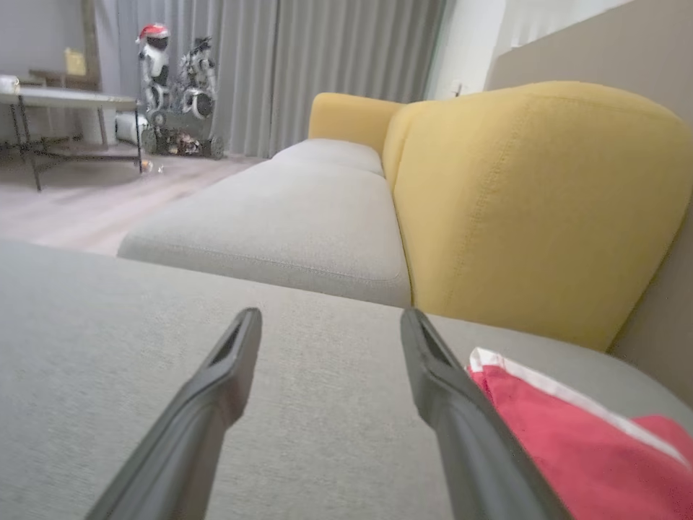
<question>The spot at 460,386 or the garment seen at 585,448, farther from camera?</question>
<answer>garment seen at 585,448</answer>
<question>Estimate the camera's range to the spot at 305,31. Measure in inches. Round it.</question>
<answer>132</answer>
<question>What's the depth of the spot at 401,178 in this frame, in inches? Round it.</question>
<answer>54</answer>
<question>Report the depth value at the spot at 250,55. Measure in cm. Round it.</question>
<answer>344</answer>
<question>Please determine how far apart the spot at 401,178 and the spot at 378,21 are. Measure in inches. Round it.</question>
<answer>104</answer>
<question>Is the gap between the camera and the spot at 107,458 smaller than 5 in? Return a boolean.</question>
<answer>false</answer>
